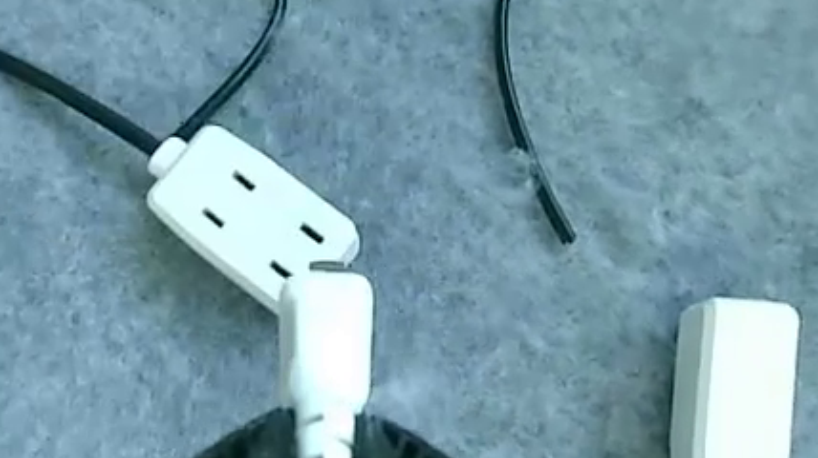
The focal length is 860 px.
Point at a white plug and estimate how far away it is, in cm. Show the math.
Pixel: (734, 382)
Opposite edges: (671, 417), (789, 426)
Size in pixels = √((789 - 671)² + (426 - 417)²) = 118 px
Real size ≈ 2.6 cm
Distance = focal length × real size / size in pixels = 860 × 2.6 / 118 = 18.9 cm
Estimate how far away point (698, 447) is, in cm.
19.2
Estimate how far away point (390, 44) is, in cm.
24.1
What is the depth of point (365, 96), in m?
0.238
